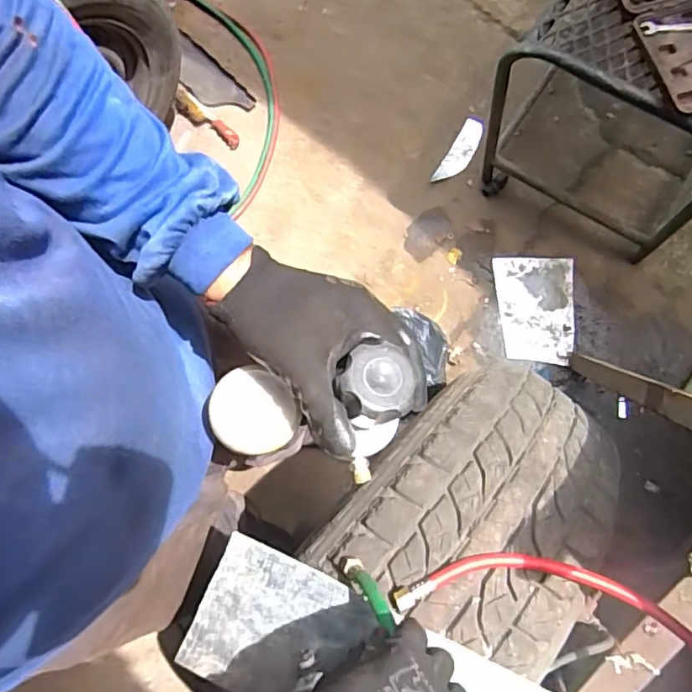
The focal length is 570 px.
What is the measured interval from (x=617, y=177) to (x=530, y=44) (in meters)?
0.609

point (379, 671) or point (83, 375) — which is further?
point (379, 671)

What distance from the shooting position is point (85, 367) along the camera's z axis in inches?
11.87

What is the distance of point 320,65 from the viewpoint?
1633 millimetres

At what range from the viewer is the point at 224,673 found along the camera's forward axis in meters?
0.561

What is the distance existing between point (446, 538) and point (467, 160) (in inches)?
45.26

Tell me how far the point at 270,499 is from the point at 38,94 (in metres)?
1.037

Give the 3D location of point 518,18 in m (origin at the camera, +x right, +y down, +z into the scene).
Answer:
(0.486, -0.920, 1.560)

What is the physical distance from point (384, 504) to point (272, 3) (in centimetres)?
167.3

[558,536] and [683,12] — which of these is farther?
[683,12]

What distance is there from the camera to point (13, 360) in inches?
10.06

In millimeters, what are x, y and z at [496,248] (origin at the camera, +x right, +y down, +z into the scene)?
(381, -246, 1412)

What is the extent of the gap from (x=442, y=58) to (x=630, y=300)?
827 mm

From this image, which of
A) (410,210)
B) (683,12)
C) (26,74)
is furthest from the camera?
(410,210)

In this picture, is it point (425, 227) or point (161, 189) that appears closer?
point (161, 189)

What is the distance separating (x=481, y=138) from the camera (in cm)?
149.5

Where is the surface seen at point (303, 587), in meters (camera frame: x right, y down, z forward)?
(-0.039, 0.231, 0.560)

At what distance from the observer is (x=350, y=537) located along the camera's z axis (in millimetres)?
610

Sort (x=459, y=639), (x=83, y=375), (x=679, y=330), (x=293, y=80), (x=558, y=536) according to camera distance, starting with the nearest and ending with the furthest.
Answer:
(x=83, y=375) → (x=459, y=639) → (x=558, y=536) → (x=679, y=330) → (x=293, y=80)

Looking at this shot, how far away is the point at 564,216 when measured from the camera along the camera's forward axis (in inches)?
55.58

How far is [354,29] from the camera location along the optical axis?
1619 millimetres

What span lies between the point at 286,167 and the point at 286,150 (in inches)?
1.96

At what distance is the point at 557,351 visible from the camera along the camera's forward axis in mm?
1334
